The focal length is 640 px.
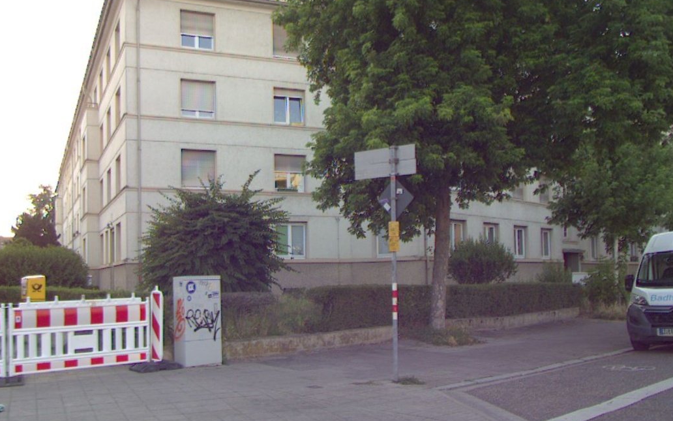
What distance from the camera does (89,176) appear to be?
118ft

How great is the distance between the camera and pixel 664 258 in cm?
1519

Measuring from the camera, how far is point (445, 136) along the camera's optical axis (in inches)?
498

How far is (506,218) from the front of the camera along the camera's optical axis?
34961mm

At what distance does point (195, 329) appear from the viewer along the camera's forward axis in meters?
10.2

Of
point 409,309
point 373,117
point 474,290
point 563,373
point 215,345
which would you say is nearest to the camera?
point 563,373

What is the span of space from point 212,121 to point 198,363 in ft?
64.9

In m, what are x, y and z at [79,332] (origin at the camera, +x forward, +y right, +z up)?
(11.33, -4.76, -2.17)

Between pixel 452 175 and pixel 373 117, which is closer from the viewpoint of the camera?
pixel 373 117

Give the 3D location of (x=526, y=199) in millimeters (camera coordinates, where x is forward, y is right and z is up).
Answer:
(36825, 10196, 507)

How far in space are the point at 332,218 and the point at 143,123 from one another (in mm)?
9816

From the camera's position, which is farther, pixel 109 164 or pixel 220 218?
pixel 109 164

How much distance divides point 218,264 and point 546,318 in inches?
403

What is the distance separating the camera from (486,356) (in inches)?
472

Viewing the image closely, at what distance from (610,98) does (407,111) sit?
3.45m

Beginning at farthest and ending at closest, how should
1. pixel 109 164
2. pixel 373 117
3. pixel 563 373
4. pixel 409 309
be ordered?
pixel 109 164 > pixel 409 309 > pixel 373 117 > pixel 563 373

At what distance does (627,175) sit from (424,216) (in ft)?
32.3

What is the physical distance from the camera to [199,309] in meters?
10.4

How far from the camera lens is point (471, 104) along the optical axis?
38.9 feet

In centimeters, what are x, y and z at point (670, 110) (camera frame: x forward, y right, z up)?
(1316, 620, 178)

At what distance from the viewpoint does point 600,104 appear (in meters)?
11.9

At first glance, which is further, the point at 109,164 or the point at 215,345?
the point at 109,164

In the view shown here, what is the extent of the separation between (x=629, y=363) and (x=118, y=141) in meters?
23.1
